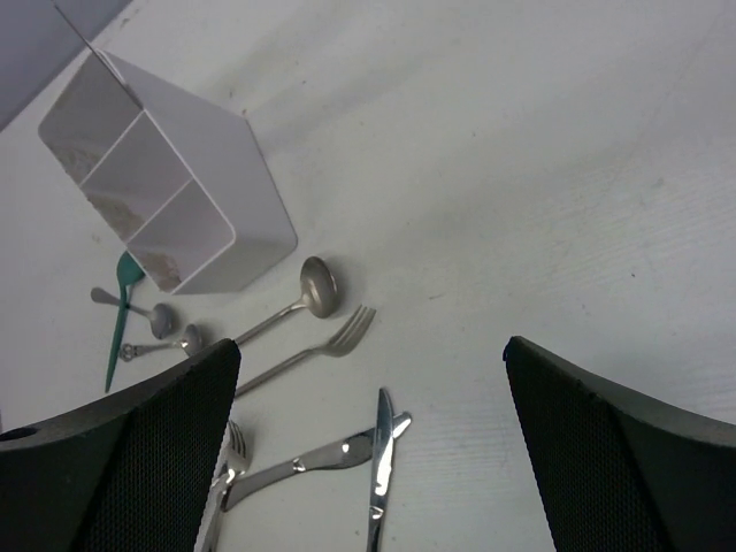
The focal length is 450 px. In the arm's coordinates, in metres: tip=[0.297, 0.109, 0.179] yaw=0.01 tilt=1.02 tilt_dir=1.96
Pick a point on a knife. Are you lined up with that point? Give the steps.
Knife: at (380, 460)
Going straight down, the gripper lands at: (510, 319)
Gap right in the image ≈ -0.096 m
Gap up in the image ≈ -0.107 m
Image right, in the arm's axes = (cos(yaw), sin(yaw)) = (cos(0.01), sin(0.01)) = (1.000, 0.010)
Image up, in the arm's axes = (-sin(yaw), cos(yaw)) = (-0.010, 1.000)
Move = gap right × image right + gap up × image up = -0.096 × (1.000, 0.010) + (-0.107) × (-0.010, 1.000) = (-0.095, -0.108) m
Target = tip + move = (0.297, 0.109) + (-0.095, -0.108) = (0.202, 0.001) m
Distance to move = √((-0.095)² + (-0.108)²) = 0.144 m
Lined up (within 0.02 m)? 0.144 ≥ 0.02, so no
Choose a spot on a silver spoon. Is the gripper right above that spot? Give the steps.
Silver spoon: at (316, 286)
Going straight down, the gripper lands at: (510, 319)
Gap right in the image ≈ -0.139 m
Gap up in the image ≈ 0.023 m
Image right, in the arm's axes = (cos(yaw), sin(yaw)) = (cos(0.01), sin(0.01)) = (1.000, 0.010)
Image up, in the arm's axes = (-sin(yaw), cos(yaw)) = (-0.010, 1.000)
Move = gap right × image right + gap up × image up = -0.139 × (1.000, 0.010) + 0.023 × (-0.010, 1.000) = (-0.139, 0.022) m
Target = tip + move = (0.297, 0.109) + (-0.139, 0.022) = (0.158, 0.131) m
Distance to move = √((-0.139)² + 0.022²) = 0.141 m
Lined up (within 0.02 m)? 0.141 ≥ 0.02, so no
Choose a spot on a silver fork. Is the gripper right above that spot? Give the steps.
Silver fork: at (337, 338)
Going straight down, the gripper lands at: (510, 319)
Gap right in the image ≈ -0.134 m
Gap up in the image ≈ -0.018 m
Image right, in the arm's axes = (cos(yaw), sin(yaw)) = (cos(0.01), sin(0.01)) = (1.000, 0.010)
Image up, in the arm's axes = (-sin(yaw), cos(yaw)) = (-0.010, 1.000)
Move = gap right × image right + gap up × image up = -0.134 × (1.000, 0.010) + (-0.018) × (-0.010, 1.000) = (-0.134, -0.019) m
Target = tip + move = (0.297, 0.109) + (-0.134, -0.019) = (0.163, 0.090) m
Distance to move = √((-0.134)² + (-0.019)²) = 0.135 m
Lined up (within 0.02 m)? 0.135 ≥ 0.02, so no
